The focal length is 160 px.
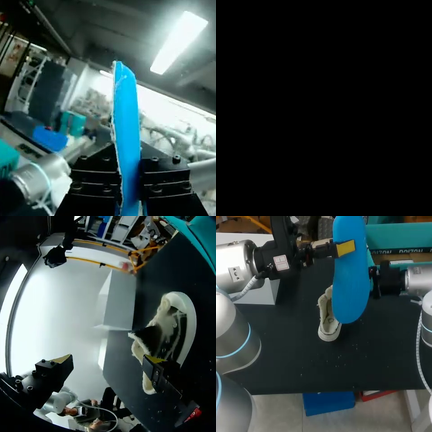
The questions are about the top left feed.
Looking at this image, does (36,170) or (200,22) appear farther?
(200,22)

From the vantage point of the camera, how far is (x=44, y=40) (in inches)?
166.99

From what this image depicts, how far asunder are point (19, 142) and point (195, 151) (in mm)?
1863

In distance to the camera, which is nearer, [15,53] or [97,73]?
[15,53]

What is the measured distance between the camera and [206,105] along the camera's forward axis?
13.292 feet

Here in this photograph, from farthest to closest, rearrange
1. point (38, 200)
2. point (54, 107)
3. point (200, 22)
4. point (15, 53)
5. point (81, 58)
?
point (81, 58) → point (15, 53) → point (54, 107) → point (200, 22) → point (38, 200)

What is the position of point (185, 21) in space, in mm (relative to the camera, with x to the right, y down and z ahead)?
(896, -997, 1570)

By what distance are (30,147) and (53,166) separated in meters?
1.245

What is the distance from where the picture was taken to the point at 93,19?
3223 mm

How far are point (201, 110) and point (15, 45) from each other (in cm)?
560.4

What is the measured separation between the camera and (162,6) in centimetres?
199.2

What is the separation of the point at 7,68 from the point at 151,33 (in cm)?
379.1

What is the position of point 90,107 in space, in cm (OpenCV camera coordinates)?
(-52.1, -1.6, 479.3)

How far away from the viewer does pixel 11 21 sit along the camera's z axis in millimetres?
3178

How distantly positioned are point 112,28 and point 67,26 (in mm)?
1132

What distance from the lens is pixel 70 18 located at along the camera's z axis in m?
3.427

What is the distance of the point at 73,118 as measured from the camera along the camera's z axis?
2.224 meters

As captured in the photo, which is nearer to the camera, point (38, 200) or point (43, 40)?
point (38, 200)

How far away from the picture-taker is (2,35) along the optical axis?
10.546ft

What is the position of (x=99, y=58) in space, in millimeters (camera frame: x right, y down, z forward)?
(-272, -1463, 4724)

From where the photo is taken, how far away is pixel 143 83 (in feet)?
14.576

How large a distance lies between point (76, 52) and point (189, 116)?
376.1 cm

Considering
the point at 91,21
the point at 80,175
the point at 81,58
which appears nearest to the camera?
the point at 80,175
